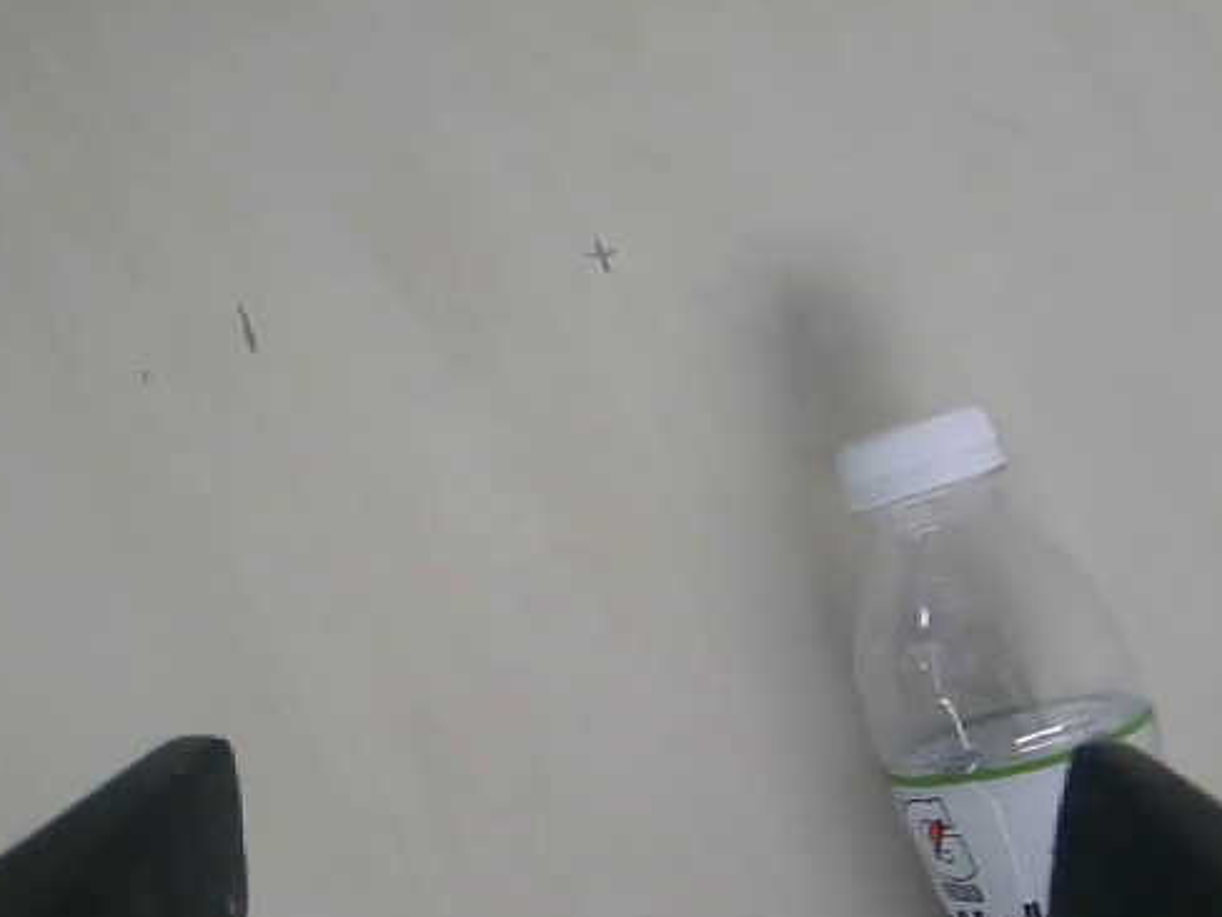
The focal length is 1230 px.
(1) What width must the gripper clear to close on the bottle cap?
Solution: About 16 mm across.
(2) Measure how far the white-label bottle at (992, 660) and the bottle cap at (910, 459) are from each other.
Solution: Somewhere around 53 mm.
(3) Depth estimate for the white-label bottle, please.
Solution: 302 mm.
(4) Quick question, how long is the bottle cap?
Solution: I make the bottle cap about 41 mm.
